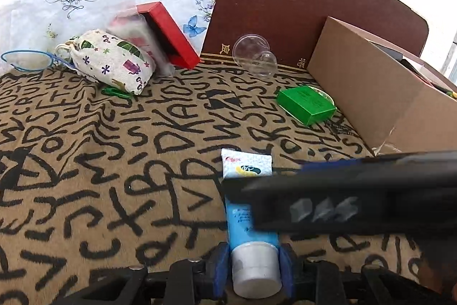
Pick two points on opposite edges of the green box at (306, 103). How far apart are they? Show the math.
Physical span ≈ 7.0 cm
Edges: (286, 89), (328, 118)
Span in the image = sqrt((328 - 286)^2 + (118 - 89)^2) = 51 px
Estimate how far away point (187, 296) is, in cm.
7.5
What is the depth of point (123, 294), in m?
0.07
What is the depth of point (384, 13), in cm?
42.5
